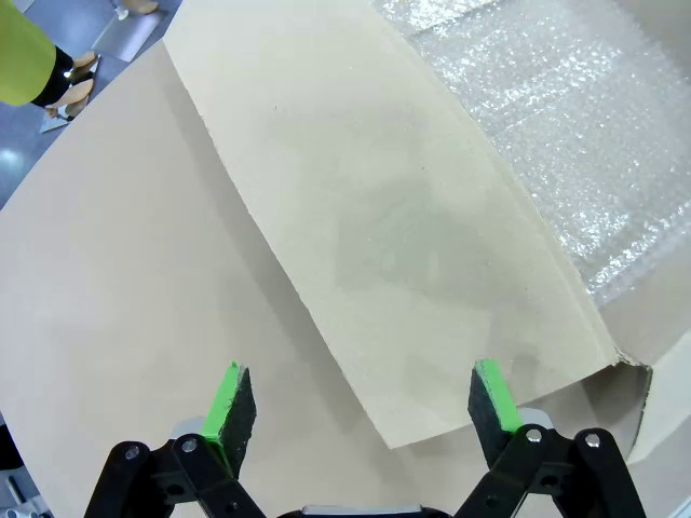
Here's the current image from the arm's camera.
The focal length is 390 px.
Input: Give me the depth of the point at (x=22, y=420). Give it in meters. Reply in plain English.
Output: 0.278 meters, roughly.
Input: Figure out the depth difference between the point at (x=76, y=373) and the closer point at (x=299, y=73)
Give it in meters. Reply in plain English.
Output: The point at (x=76, y=373) is farther by 0.086 meters.
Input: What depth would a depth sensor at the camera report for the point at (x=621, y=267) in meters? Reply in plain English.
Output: That's 0.207 meters.
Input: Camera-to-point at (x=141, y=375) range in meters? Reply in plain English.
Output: It's 0.259 meters away.
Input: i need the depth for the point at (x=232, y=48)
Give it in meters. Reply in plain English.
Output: That's 0.208 meters.
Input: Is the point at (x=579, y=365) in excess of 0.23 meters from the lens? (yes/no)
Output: no
